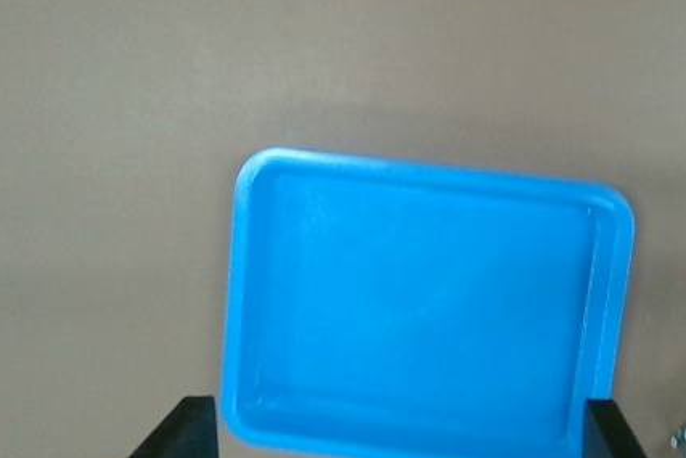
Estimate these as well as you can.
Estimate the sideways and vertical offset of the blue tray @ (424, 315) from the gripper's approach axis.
left 3 millimeters; down 76 millimeters
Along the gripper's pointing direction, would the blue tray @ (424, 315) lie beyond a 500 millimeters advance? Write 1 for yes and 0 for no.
0
